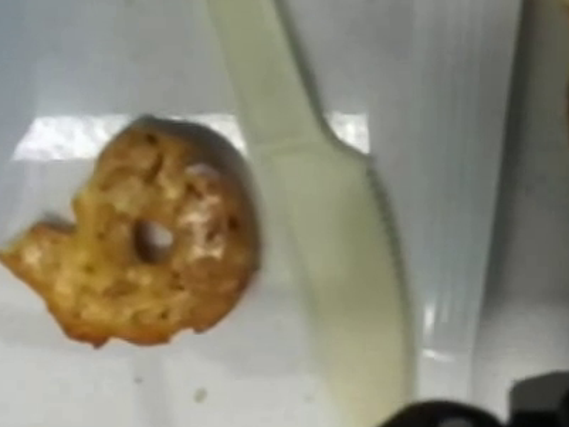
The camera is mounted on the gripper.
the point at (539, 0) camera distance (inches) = 5.9
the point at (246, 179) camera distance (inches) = 6.7
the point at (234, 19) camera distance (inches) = 6.3
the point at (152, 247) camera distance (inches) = 7.0
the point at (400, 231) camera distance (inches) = 6.6
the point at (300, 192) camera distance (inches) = 6.6
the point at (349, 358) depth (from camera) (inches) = 7.0
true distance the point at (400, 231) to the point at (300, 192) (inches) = 0.7
